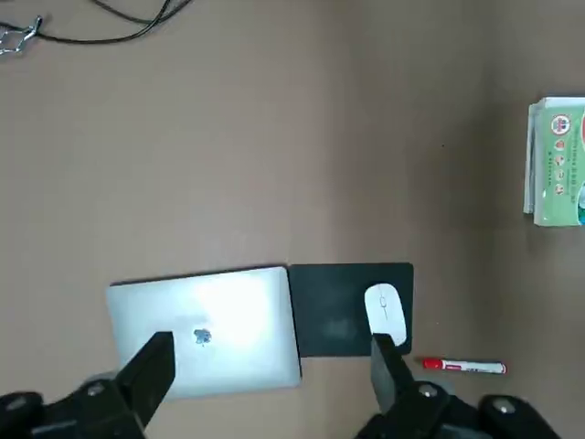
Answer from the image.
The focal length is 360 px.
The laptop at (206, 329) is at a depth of 23.5 inches.
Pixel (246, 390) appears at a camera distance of 24.1 inches.
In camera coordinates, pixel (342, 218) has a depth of 22.8 inches.
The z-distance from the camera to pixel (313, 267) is 23.2 inches.
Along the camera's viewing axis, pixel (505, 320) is 23.6 inches out.
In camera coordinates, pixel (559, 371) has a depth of 24.0 inches.
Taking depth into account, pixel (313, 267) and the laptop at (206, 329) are 8.2 inches apart.
